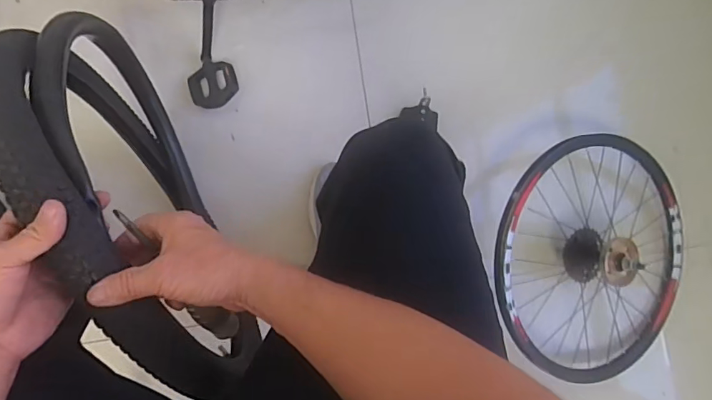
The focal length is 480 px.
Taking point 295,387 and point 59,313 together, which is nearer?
point 59,313

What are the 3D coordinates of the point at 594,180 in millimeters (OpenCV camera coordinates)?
(431, -37, 884)

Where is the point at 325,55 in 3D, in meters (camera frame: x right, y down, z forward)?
(-0.064, -0.296, 0.968)

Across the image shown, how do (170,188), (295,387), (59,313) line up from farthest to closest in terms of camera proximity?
(170,188) > (295,387) > (59,313)

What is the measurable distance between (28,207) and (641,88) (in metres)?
1.225

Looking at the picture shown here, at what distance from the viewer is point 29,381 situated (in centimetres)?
46.3

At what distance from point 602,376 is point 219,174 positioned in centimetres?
82.9

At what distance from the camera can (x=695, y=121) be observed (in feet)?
3.369

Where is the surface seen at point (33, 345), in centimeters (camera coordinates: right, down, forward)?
(-25.9, 11.6, 38.1)

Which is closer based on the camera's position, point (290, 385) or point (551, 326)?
point (290, 385)

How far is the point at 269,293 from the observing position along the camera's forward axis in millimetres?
381

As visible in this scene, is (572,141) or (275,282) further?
(572,141)

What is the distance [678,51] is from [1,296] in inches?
50.09

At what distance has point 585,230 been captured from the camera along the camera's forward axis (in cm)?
91.2

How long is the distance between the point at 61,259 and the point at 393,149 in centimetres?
31.0

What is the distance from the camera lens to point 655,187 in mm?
936

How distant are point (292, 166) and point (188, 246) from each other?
582 mm

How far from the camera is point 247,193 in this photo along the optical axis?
0.958 meters

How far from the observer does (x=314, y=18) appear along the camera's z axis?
96.3 cm

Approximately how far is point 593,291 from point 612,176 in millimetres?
216

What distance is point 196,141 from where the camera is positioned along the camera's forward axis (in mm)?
965

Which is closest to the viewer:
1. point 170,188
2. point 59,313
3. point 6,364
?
point 6,364

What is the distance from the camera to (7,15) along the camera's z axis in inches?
34.38
